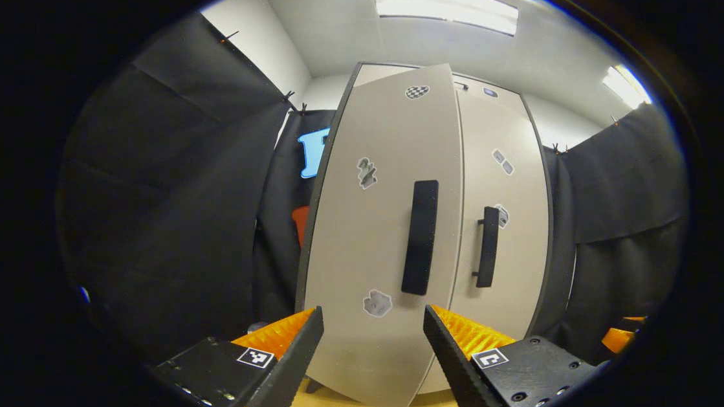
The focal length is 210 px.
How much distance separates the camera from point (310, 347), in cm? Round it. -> The camera is 10 cm from point (310, 347).
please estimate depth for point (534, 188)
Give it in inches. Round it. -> The depth is 13 in.
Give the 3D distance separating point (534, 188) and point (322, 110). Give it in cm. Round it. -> It comes to 136 cm.
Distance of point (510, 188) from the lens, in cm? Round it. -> Looks like 32 cm.
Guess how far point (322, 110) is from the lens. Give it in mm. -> The camera is 1312 mm from point (322, 110).
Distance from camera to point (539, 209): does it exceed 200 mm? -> Yes
